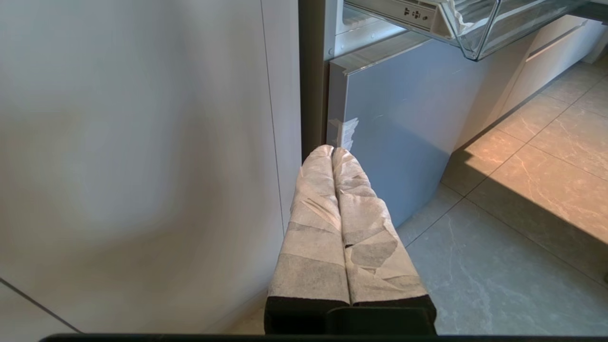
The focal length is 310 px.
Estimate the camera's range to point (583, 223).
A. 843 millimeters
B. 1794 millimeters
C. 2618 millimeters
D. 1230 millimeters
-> D
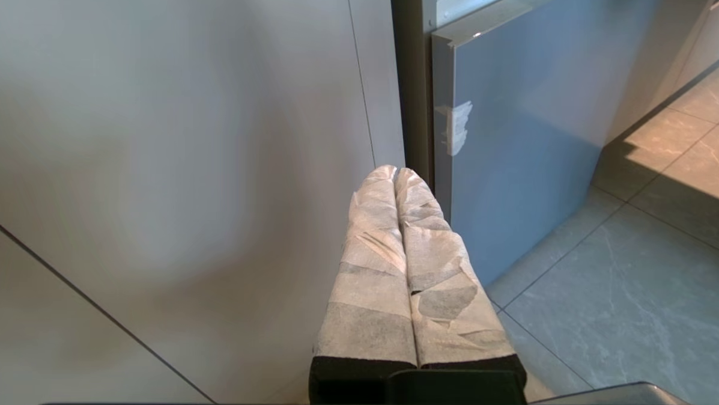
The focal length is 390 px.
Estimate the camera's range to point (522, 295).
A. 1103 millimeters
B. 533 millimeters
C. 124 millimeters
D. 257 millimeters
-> A
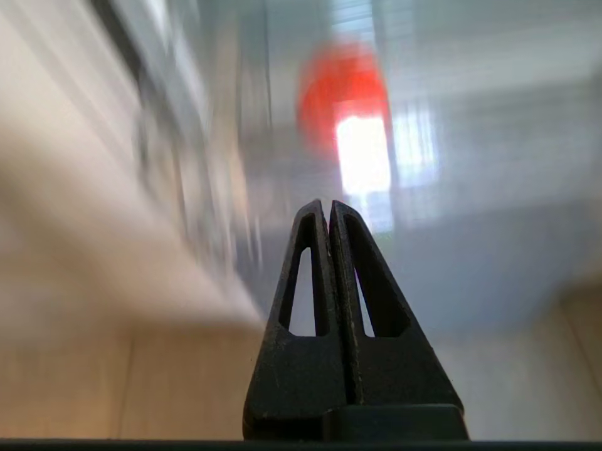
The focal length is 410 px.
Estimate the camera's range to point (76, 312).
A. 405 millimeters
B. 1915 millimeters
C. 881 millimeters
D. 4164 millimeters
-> C
